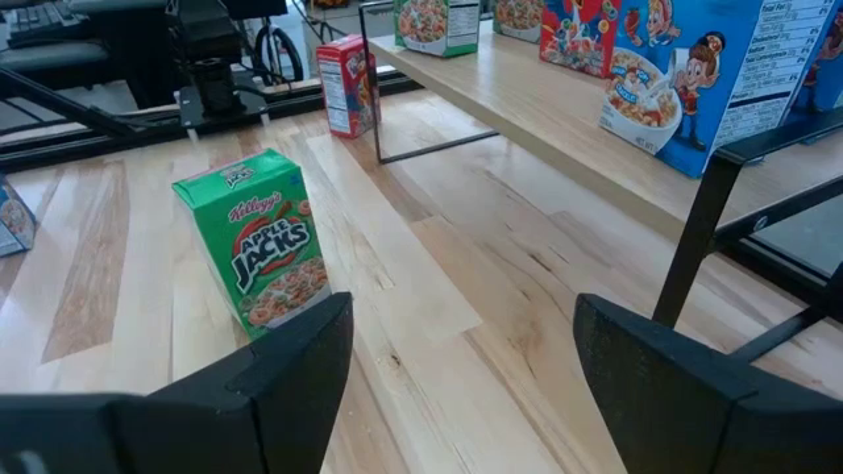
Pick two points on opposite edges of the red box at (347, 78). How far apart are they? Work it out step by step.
Physical size ≈ 12.8 cm
Edges: (339, 38), (359, 135)
Apparent size = √((359 - 339)² + (135 - 38)²) = 99 px
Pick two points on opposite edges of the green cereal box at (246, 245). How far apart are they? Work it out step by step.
Physical size ≈ 7.3 cm
Edges: (210, 263), (311, 216)
Apparent size = √((311 - 210)² + (263 - 216)²) = 111 px
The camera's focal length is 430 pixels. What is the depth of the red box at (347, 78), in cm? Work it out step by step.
Depth = focal length × physical size / apparent size = 430 × 12.8 / 99 = 55.6 cm
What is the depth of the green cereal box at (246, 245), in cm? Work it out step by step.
Depth = focal length × physical size / apparent size = 430 × 7.3 / 111 = 28.3 cm
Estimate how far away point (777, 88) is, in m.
0.18
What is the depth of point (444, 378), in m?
0.29
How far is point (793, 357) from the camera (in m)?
0.29
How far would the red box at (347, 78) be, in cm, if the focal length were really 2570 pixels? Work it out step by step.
Depth = focal length × physical size / apparent size = 2570 × 12.8 / 99 = 332.3 cm
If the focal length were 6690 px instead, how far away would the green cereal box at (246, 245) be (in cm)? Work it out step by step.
Depth = focal length × physical size / apparent size = 6690 × 7.3 / 111 = 440.0 cm
